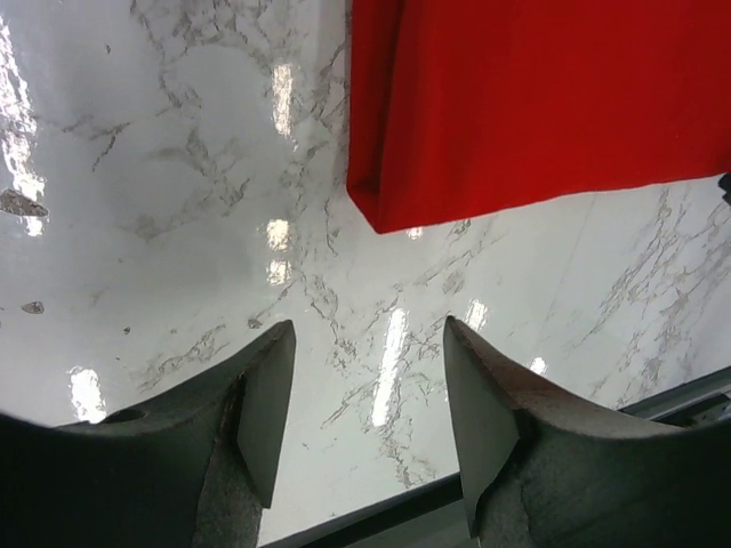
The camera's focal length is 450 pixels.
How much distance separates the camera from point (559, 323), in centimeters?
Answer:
Its depth is about 27.7 centimeters.
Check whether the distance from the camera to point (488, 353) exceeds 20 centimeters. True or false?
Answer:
False
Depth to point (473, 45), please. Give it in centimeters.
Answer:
Maybe 13.5 centimeters.
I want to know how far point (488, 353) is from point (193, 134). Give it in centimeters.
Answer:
Roughly 10.3 centimeters in a straight line.
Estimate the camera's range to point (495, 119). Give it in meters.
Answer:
Maybe 0.152 meters.
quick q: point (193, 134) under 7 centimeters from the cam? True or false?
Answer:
False
